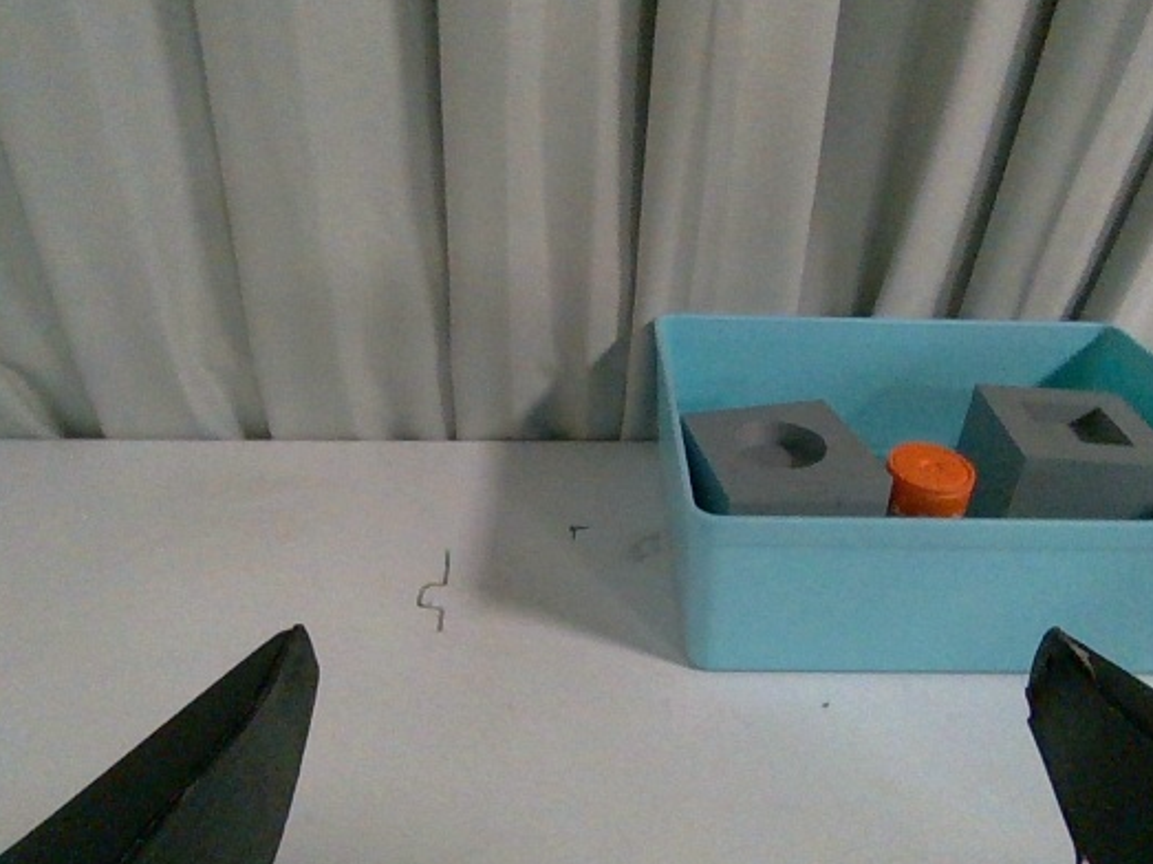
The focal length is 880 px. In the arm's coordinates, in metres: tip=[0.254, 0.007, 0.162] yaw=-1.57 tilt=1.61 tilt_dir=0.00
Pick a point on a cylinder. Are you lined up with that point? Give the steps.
Cylinder: pixel (929, 477)
Spot straight below the gripper: below the image
Error right in the image ≈ 0.179 m
Error up in the image ≈ 0.309 m
Image right, in the arm's axes = (cos(yaw), sin(yaw)) = (cos(-1.57), sin(-1.57)) = (0.001, -1.000)
Image up, in the arm's axes = (-sin(yaw), cos(yaw)) = (1.000, 0.001)
Move = error right * image right + error up * image up = 0.179 * (0.001, -1.000) + 0.309 * (1.000, 0.001) = (0.309, -0.179) m
Target = tip + move = (0.254, 0.007) + (0.309, -0.179) = (0.563, -0.172) m
Length of the move = sqrt(0.309^2 + (-0.179)^2) = 0.357 m
Lined up (within 0.02 m)? 0.357 >= 0.02, so no
